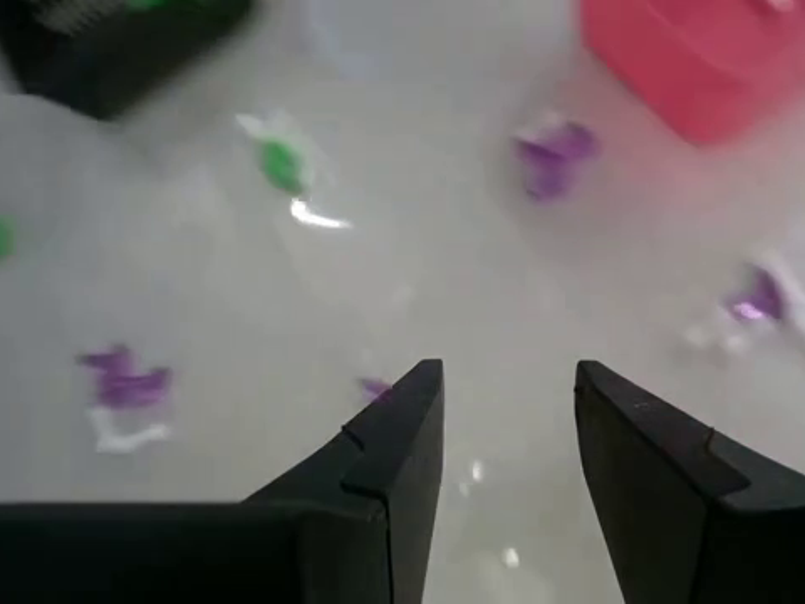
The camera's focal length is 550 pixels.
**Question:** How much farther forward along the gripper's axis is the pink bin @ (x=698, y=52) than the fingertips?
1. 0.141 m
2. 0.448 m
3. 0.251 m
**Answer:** 1. 0.141 m

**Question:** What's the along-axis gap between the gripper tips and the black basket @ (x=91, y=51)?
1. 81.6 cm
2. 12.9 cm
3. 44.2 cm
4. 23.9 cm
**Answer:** 4. 23.9 cm

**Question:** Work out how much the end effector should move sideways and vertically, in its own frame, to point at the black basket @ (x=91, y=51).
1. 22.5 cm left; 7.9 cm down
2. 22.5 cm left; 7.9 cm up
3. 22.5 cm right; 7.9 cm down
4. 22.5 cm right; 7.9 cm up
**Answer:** 2. 22.5 cm left; 7.9 cm up

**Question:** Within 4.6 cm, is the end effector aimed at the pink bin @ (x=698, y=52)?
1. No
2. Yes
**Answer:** 1. No

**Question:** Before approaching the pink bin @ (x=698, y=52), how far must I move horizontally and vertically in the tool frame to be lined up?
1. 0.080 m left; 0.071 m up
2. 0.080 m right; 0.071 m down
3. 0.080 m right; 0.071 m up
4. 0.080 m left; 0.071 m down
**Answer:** 3. 0.080 m right; 0.071 m up

